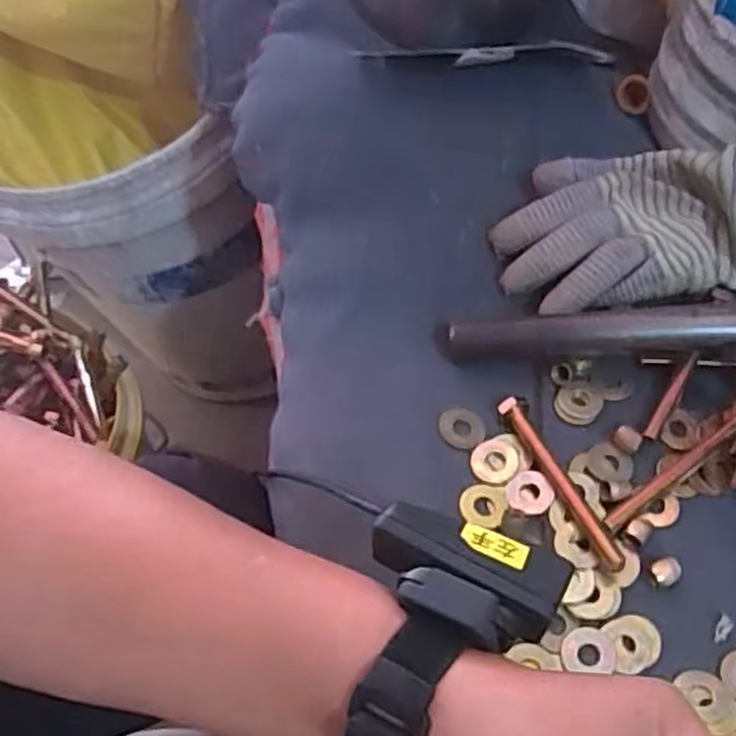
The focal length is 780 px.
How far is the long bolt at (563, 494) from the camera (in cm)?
39.1
